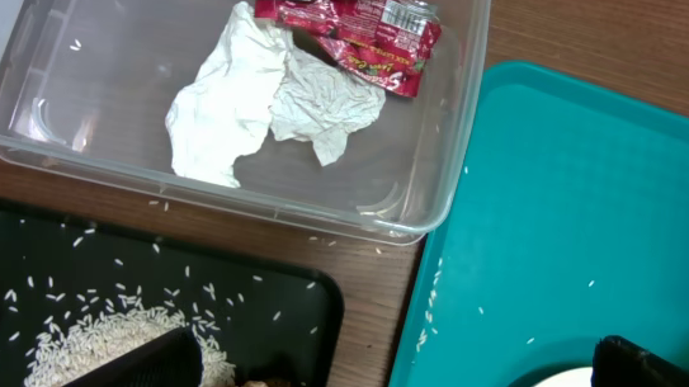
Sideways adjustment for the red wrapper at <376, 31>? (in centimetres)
Left by 1.7 centimeters

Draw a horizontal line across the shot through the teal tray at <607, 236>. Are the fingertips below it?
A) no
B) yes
B

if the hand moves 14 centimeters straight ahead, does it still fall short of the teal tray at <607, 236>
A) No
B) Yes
B

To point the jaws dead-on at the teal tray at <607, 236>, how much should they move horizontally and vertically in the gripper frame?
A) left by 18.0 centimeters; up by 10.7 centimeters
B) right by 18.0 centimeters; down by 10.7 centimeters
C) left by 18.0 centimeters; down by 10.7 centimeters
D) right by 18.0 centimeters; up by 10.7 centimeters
B

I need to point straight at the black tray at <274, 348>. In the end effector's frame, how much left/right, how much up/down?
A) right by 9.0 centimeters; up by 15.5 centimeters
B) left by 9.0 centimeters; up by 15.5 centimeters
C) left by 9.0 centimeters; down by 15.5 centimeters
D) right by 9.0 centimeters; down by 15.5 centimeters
C

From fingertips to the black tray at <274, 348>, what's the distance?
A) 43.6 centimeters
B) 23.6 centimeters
B

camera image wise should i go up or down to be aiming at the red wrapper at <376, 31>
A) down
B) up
B

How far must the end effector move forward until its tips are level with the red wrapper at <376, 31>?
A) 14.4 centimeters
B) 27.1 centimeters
B

